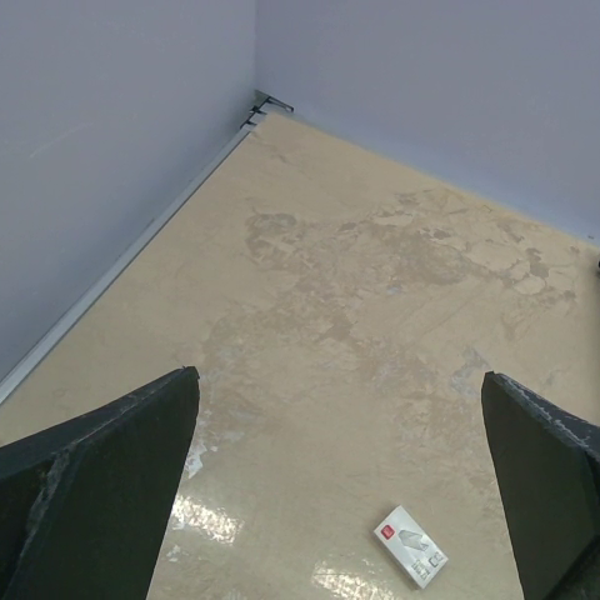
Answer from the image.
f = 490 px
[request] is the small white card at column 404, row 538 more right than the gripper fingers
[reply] yes
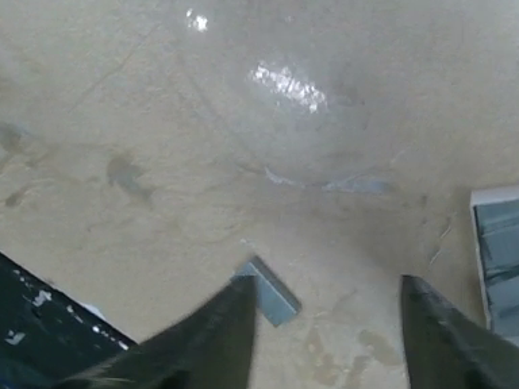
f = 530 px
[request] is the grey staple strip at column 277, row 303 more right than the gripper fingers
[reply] no
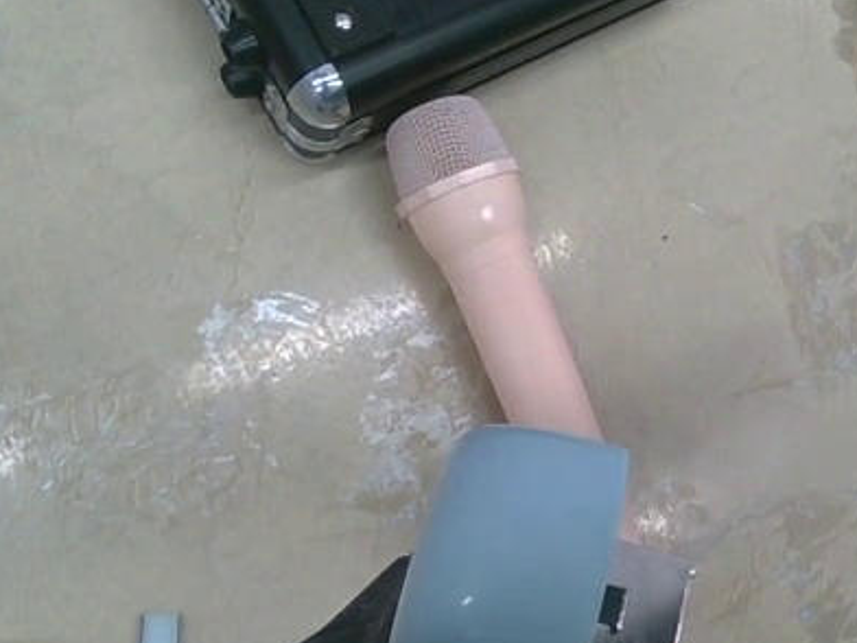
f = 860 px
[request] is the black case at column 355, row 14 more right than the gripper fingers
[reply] no
